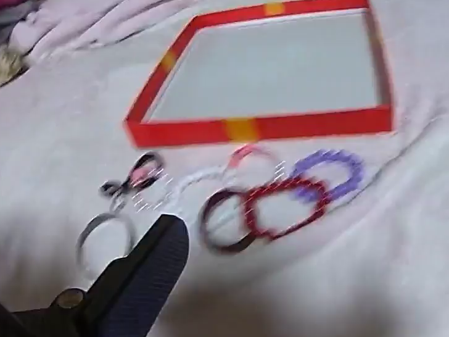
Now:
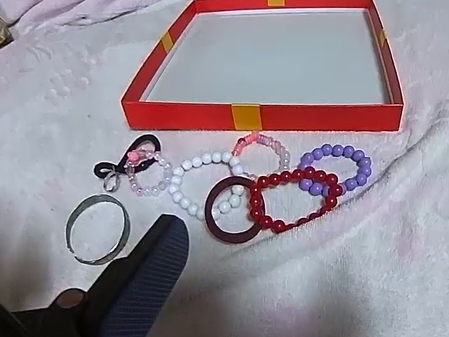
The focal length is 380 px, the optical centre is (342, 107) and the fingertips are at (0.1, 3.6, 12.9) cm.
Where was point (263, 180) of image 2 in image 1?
[255, 191]
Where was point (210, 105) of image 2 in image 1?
[208, 120]
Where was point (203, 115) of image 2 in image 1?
[202, 129]
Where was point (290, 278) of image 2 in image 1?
[282, 286]
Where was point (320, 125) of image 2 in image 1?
[314, 131]
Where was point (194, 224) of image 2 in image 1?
[193, 236]
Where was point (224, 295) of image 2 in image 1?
[223, 303]
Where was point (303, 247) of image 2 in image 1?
[294, 254]
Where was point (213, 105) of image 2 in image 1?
[210, 120]
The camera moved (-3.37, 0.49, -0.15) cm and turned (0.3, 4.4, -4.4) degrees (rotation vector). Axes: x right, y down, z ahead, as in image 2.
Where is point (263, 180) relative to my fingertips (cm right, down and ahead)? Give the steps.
Same point in image 1: (255, 191)
Lens distortion: small
With the camera's turn undone = (255, 191) rotated by (-0.3, -4.4, 4.4) degrees = (217, 187)
Shift in x = 217 - 263 = -46 px
Pixels from centre = 217 - 342 = -125 px
Depth = (focal length × move right - pixels from centre × move ahead) / shift = (380 × (-3.37) - (-125) × (-0.15)) / (-46) = (-1280.6 - 18.75) / (-46) = -1299.35 / (-46) = 28.2 cm
Right of the camera ≈ -6.1 cm
Down from the camera ≈ 5.6 cm
Offset = (right, down, depth) - fingertips = (-6.1, 5.6, 28.2) - (0.1, 3.6, 12.9) = (-6.2, 2.0, 15.3) cm
If I closed now, would that point be between the fingertips? no
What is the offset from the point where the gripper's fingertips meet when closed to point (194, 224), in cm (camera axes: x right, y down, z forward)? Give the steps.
Same point in image 1: (193, 236)
Lens distortion: too large to triangulate
Depth by eye ≈ 25.8 cm
Right of the camera ≈ -11.1 cm
Down from the camera ≈ 8.7 cm
Offset = (right, down, depth) - fingertips = (-11.1, 8.7, 25.8) - (0.1, 3.6, 12.9) = (-11.2, 5.1, 12.9) cm
If I closed now, would that point be between the fingertips? no
